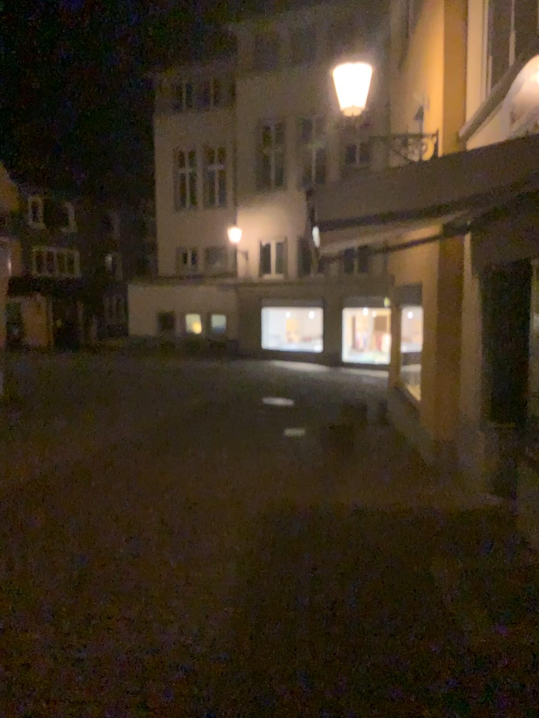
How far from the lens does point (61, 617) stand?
3.15 meters

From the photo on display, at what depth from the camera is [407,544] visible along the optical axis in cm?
440

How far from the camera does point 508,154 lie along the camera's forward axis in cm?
296

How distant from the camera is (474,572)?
12.7ft

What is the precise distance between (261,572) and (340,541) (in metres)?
0.84

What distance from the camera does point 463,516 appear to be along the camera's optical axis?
4898 mm

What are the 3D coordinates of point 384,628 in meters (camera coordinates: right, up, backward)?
(0.61, -1.46, -3.19)

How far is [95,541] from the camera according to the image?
4.19m

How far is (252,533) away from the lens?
15.2 feet

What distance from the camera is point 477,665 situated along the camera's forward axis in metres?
2.80

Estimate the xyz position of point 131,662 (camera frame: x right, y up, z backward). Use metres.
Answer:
(-0.63, -1.44, -2.81)

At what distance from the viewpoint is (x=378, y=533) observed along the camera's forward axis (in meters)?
4.65

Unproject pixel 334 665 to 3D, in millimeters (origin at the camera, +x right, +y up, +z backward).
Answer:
(310, -1479, -2854)

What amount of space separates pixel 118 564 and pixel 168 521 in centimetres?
83

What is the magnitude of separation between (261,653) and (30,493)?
275 centimetres
